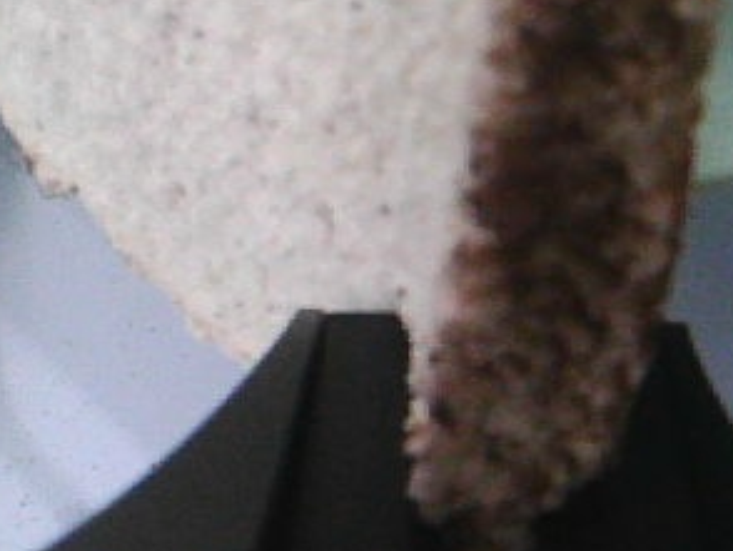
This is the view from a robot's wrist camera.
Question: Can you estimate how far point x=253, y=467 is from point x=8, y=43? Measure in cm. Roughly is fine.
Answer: My estimate is 10 centimetres.

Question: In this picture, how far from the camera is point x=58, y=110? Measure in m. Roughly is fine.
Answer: 0.17 metres, roughly.

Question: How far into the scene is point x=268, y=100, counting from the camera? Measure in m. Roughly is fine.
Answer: 0.13 metres, roughly.

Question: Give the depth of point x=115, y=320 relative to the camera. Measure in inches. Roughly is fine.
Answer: About 10 inches from the camera.

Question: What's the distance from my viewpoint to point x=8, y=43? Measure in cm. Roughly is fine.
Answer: The camera is 17 centimetres from point x=8, y=43.

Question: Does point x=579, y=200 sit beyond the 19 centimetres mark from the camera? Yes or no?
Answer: No

